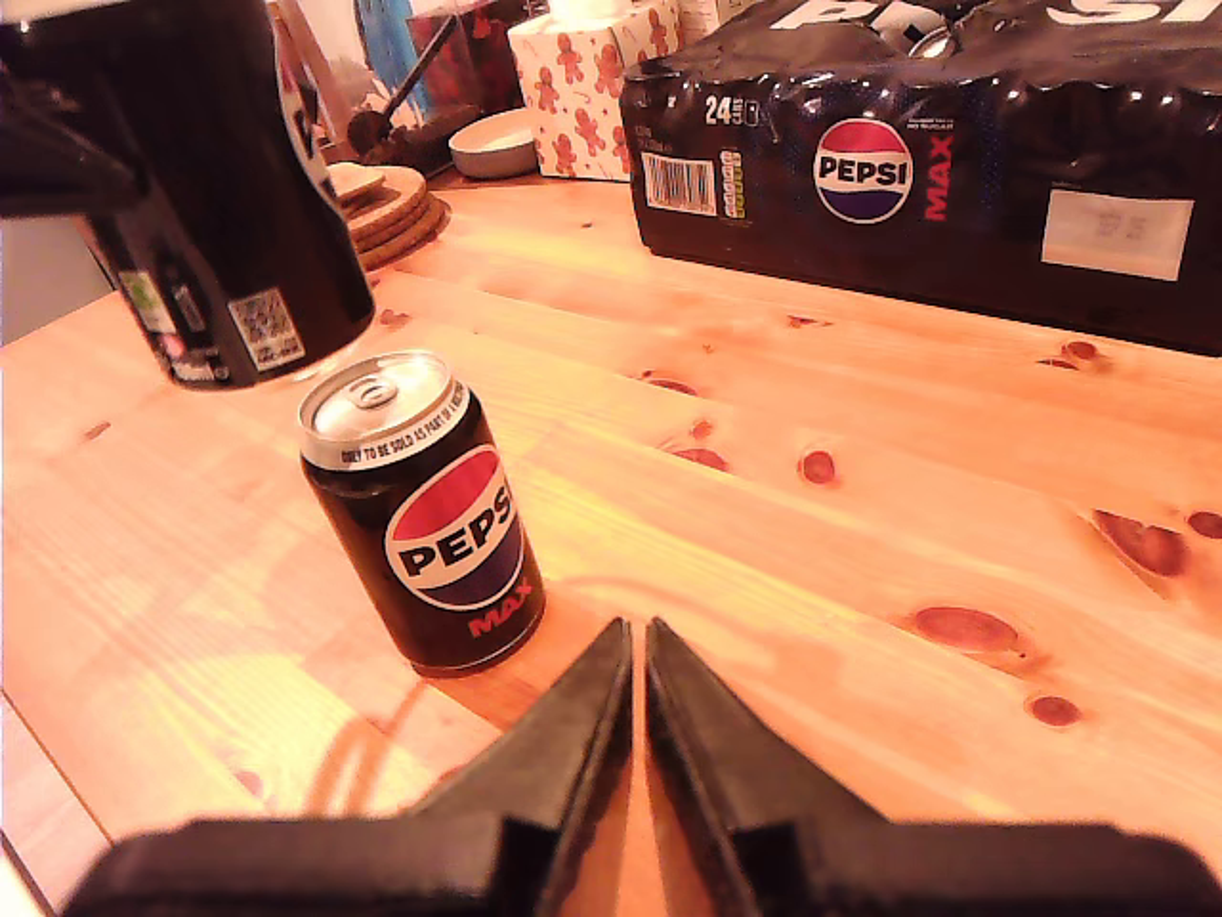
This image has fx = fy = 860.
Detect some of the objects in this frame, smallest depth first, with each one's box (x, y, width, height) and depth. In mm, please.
black pepsi multipack: [621, 0, 601, 355], 408 mm
round wooden coaster: [359, 199, 86, 72], 712 mm
gingerbread print box: [508, 0, 174, 181], 719 mm
round wooden coaster: [348, 166, 78, 77], 750 mm
round wooden coaster: [328, 160, 58, 46], 760 mm
small white bowl: [449, 109, 89, 71], 852 mm

